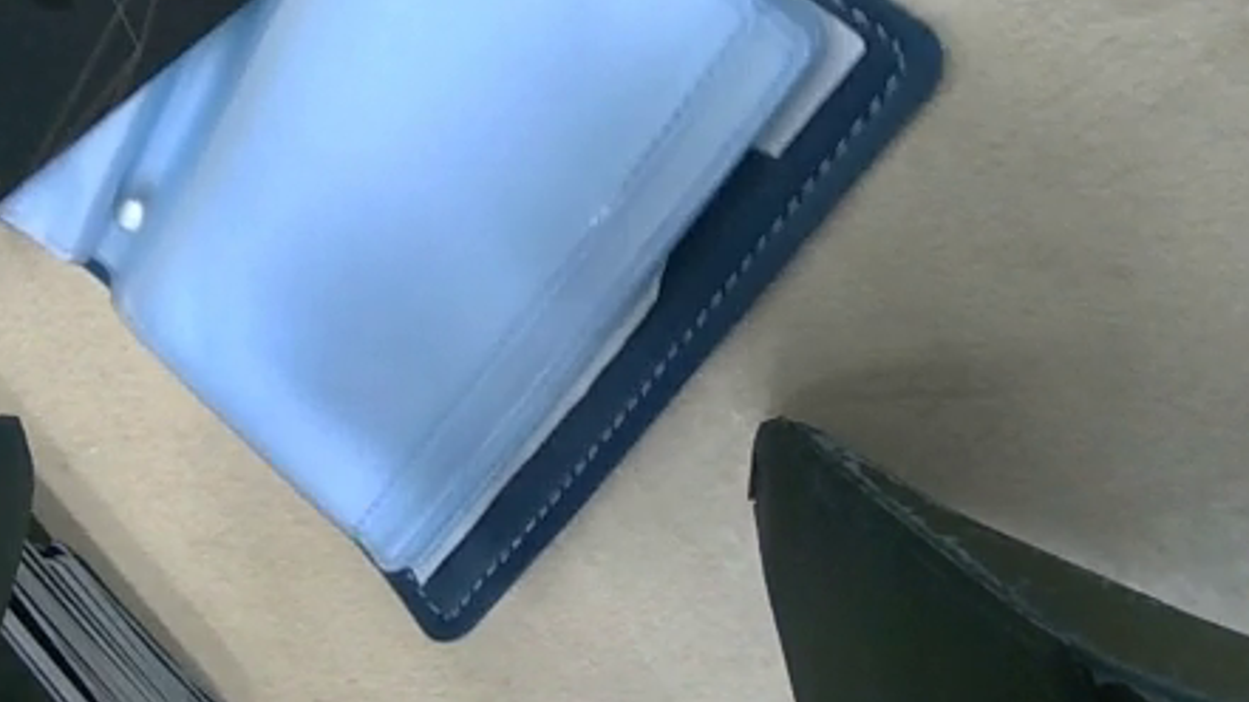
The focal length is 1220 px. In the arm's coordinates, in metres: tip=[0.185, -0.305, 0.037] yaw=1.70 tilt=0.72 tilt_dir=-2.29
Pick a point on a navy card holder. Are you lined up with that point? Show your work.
Navy card holder: at (434, 216)
Where the gripper would land if lowered vertically: (447, 400)
Gap right in the image ≈ -0.003 m
Gap up in the image ≈ 0.025 m
Image right, in the arm's axes = (cos(yaw), sin(yaw)) = (cos(1.70), sin(1.70)) = (-0.129, 0.992)
Image up, in the arm's axes = (-sin(yaw), cos(yaw)) = (-0.992, -0.129)
Move = gap right · image right + gap up · image up = -0.003 · (-0.129, 0.992) + 0.025 · (-0.992, -0.129) = (-0.024, -0.006) m
Target = tip + move = (0.185, -0.305) + (-0.024, -0.006) = (0.161, -0.311) m
Distance to move = √((-0.024)² + (-0.006)²) = 0.025 m
Lined up (within 0.02 m)? 0.025 ≥ 0.02, so no
